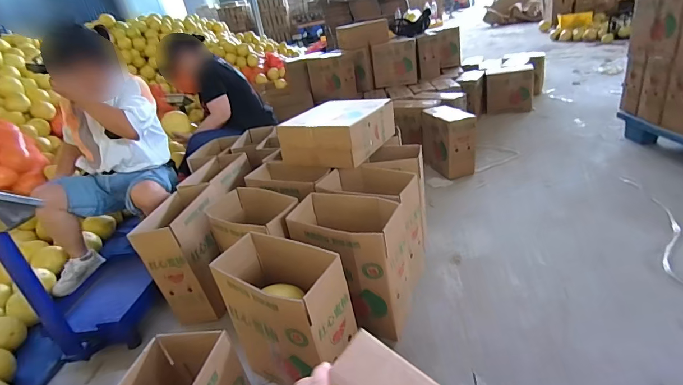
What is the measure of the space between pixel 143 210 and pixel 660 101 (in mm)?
2225

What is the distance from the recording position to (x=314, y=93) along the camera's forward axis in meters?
2.493

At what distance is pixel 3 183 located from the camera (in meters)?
1.803

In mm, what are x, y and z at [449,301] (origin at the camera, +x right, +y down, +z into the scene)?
(337, 339, 1145)

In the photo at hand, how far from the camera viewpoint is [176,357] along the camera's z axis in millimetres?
730

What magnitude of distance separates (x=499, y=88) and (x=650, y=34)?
0.861 meters

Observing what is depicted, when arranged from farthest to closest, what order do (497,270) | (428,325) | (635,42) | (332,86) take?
(332,86), (635,42), (497,270), (428,325)

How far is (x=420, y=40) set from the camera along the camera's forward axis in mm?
2557

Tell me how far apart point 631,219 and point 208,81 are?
1927 millimetres

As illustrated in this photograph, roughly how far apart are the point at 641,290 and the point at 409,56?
1867mm

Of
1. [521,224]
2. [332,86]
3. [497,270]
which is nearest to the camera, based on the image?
[497,270]

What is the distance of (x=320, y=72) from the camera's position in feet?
7.895

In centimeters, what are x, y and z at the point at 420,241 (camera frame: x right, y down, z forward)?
(26.6, 16.2, 122.7)

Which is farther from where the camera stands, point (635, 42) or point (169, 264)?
point (635, 42)

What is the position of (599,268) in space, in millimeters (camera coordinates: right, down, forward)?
(809, 239, 1150)

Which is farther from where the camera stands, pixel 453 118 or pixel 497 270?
pixel 453 118

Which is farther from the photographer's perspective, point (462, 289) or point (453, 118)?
point (453, 118)

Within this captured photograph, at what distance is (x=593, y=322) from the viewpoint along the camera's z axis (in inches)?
38.83

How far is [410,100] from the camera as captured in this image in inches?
86.87

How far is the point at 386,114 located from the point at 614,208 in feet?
3.036

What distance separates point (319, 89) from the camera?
2.463m

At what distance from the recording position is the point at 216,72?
184.5 centimetres

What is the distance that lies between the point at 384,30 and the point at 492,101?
0.869m
